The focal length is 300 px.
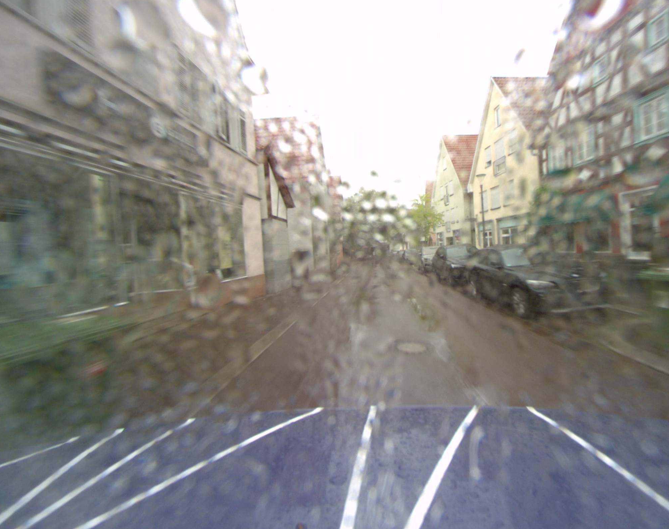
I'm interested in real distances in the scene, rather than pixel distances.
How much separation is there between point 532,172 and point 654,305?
14.0m

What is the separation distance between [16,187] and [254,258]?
17.8 ft

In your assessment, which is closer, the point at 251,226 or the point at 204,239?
the point at 204,239

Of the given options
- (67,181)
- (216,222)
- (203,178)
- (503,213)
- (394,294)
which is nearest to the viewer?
(67,181)

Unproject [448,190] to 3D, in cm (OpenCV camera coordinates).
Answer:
(1169, -749, 2921)

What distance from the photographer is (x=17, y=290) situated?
4595 millimetres

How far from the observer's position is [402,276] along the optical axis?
1679 cm

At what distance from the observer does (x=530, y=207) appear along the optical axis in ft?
49.6

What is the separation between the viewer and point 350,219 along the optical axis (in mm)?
50791

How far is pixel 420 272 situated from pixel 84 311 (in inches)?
655

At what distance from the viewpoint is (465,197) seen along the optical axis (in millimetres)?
25728

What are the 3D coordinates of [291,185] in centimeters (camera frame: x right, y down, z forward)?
(-235, -464, 1811)

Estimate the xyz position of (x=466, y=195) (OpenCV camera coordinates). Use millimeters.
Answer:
(11879, -6132, 25668)

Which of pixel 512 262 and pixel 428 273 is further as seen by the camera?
pixel 428 273

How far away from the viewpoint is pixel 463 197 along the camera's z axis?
84.8 feet

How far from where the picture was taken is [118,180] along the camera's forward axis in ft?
18.4

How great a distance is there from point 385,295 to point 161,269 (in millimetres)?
6379

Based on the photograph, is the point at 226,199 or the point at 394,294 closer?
the point at 226,199

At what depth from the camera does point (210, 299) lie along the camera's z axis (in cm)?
797

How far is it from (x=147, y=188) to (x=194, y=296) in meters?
2.51

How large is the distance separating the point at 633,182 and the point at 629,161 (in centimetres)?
72

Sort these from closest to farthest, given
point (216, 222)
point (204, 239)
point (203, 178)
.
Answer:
point (203, 178) → point (204, 239) → point (216, 222)

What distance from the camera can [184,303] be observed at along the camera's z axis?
708 centimetres
